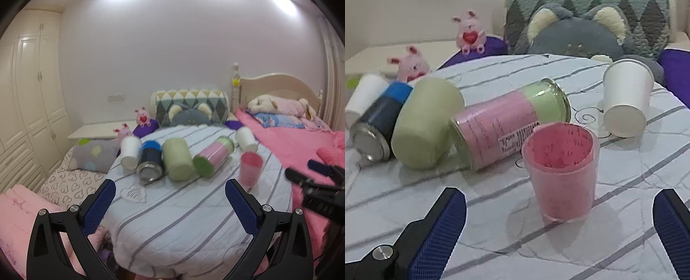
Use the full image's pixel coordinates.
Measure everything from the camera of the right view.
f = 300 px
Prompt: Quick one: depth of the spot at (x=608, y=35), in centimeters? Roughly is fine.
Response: 93 centimeters

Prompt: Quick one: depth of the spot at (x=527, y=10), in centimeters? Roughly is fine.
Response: 108 centimeters

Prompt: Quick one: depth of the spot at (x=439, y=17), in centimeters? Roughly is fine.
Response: 147 centimeters

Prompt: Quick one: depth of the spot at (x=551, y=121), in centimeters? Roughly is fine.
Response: 33 centimeters

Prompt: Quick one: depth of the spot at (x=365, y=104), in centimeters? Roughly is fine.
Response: 39 centimeters

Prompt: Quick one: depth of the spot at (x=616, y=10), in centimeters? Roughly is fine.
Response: 93 centimeters

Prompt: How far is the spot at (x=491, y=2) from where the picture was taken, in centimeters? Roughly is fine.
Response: 132 centimeters

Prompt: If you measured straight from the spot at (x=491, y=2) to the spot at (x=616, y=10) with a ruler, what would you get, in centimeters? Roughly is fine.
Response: 65 centimeters

